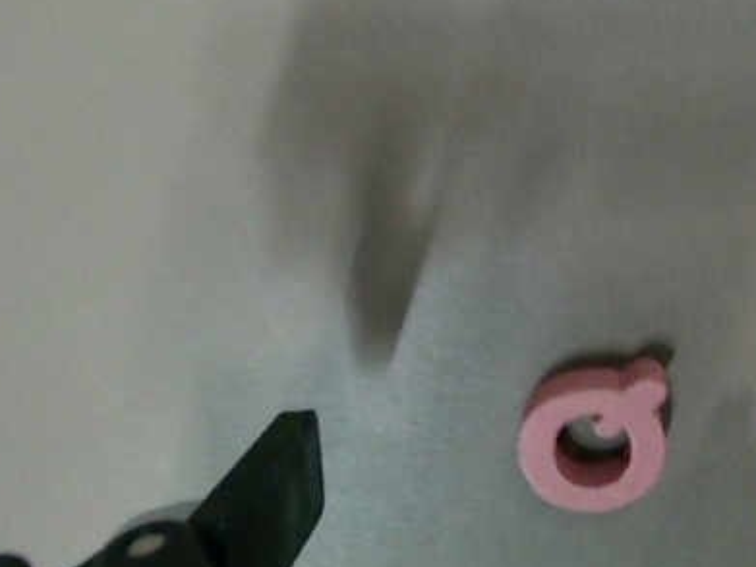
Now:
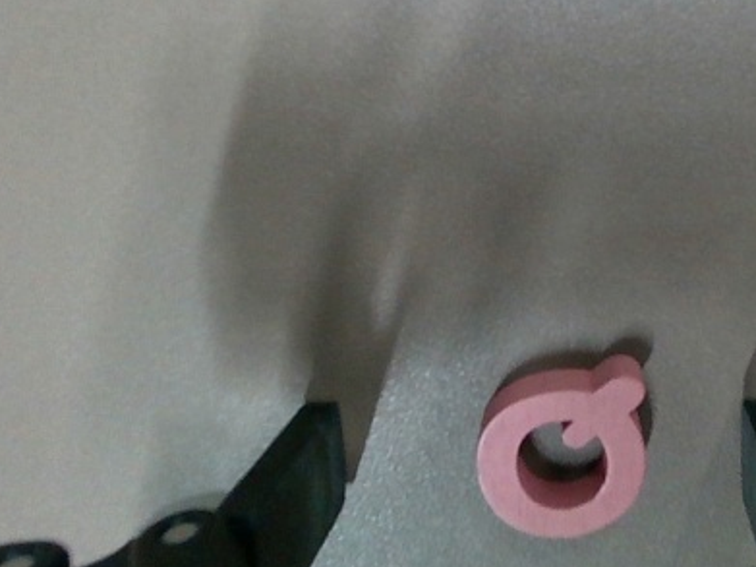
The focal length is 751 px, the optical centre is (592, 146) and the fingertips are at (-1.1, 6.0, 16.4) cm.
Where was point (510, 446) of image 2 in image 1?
[548, 434]
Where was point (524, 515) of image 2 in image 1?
[558, 491]
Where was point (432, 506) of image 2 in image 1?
[476, 480]
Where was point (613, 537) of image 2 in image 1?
[635, 512]
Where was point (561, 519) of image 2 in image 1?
[590, 496]
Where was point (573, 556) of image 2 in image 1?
[598, 527]
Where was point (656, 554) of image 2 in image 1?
[670, 527]
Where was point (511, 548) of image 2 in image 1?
[544, 518]
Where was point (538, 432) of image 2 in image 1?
[573, 423]
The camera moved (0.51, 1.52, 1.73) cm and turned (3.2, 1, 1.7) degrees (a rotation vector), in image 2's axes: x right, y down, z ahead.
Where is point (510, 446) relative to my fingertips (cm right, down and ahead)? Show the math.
In image 1: (548, 434)
Lens distortion: small
With the camera's turn undone = (548, 434) rotated by (-3.2, -1, -1.7) degrees = (543, 485)
Shift in y = 485 − 446 = 39 px
Pixels from centre = 485 − 146 = 339 px
Depth = (focal length × move down − pixels from centre × move ahead) ÷ shift = (751 × 1.52 − 339 × 1.73) ÷ 39 = (1141.52 − 586.47) ÷ 39 = 555.05 ÷ 39 = 14.2 cm
Right of the camera = (x − centre x) × depth ÷ focal length = (510 − 592) × 14.2 ÷ 751 = -1.6 cm
Down from the camera = (y − centre y) × depth ÷ focal length = (446 − 146) × 14.2 ÷ 751 = 5.7 cm
Offset = (right, down, depth) − fingertips = (-1.6, 5.7, 14.2) − (-1.1, 6.0, 16.4) = (-0.5, -0.3, -2.2) cm
Between the fingers? yes
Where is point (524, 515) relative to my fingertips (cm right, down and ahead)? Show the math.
In image 1: (558, 491)
Lens distortion: small
With the camera's turn undone = (558, 491) rotated by (-3.2, -1, -1.7) degrees = (555, 545)
Shift in x = 555 − 524 = 31 px
Pixels from centre = 555 − 592 = -37 px
Depth = (focal length × move right − pixels from centre × move ahead) ÷ shift = (751 × 0.51 − (-37) × 1.73) ÷ 31 = (383.01 − (-64.01)) ÷ 31 = 447.02 ÷ 31 = 14.4 cm
Right of the camera = (x − centre x) × depth ÷ focal length = (524 − 592) × 14.4 ÷ 751 = -1.3 cm
Down from the camera = (y − centre y) × depth ÷ focal length = (515 − 146) × 14.4 ÷ 751 = 7.1 cm
Offset = (right, down, depth) − fingertips = (-1.3, 7.1, 14.4) − (-1.1, 6.0, 16.4) = (-0.2, 1.1, -2.0) cm
Between the fingers? yes
